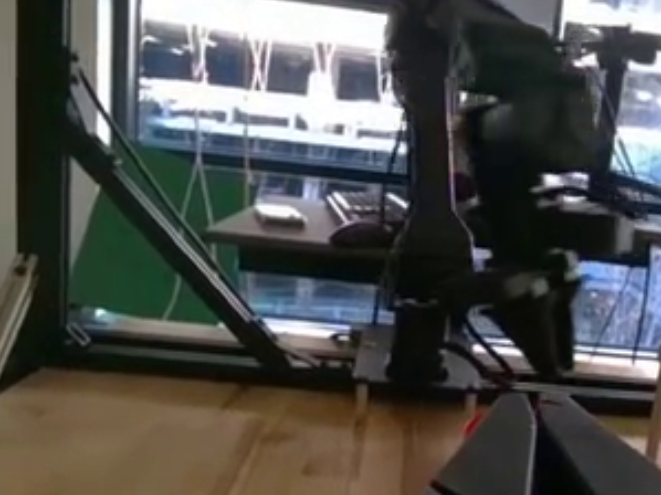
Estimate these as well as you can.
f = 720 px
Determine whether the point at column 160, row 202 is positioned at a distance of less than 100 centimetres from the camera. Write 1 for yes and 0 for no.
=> 1
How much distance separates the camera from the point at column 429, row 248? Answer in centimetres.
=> Roughly 65.0 centimetres from the viewpoint.
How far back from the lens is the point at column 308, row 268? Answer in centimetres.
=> It's roughly 120.3 centimetres from the lens.
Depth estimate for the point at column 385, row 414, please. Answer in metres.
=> Roughly 0.665 metres.
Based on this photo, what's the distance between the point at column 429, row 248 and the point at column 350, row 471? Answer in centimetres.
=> The distance is about 21.3 centimetres.
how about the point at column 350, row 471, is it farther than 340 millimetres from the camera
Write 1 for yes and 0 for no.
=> 1
